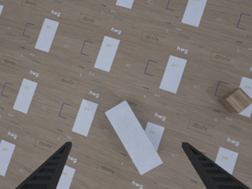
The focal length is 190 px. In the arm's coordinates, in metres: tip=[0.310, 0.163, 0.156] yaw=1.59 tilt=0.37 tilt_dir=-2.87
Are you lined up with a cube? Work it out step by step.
Cube: at (235, 100)
Where the gripper would land: (129, 123)
Offset right in the picture ≈ 0.203 m
Offset up in the picture ≈ 0.044 m
Picture right, in the arm's axes = (cos(yaw), sin(yaw)) = (cos(1.59), sin(1.59)) = (-0.019, 1.000)
Picture up, in the arm's axes = (-sin(yaw), cos(yaw)) = (-1.000, -0.019)
Move = offset right · picture right + offset up · picture up = 0.203 · (-0.019, 1.000) + 0.044 · (-1.000, -0.019) = (-0.048, 0.202) m
Target = tip + move = (0.310, 0.163) + (-0.048, 0.202) = (0.262, 0.365) m
Length of the move = √((-0.048)² + 0.202²) = 0.208 m
Lined up (within 0.02 m)? 0.208 ≥ 0.02, so no
